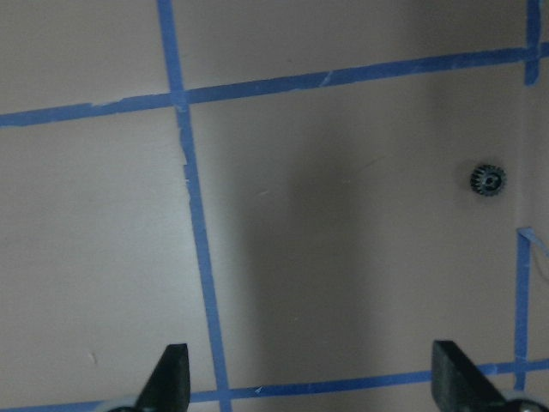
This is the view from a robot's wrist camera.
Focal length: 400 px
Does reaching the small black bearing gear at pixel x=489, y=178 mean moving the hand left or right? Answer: right
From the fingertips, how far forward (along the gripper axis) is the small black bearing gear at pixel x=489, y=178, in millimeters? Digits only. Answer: 134
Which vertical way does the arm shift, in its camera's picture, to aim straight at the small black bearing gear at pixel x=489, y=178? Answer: up
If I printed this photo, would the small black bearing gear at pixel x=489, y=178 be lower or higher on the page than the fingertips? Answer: higher
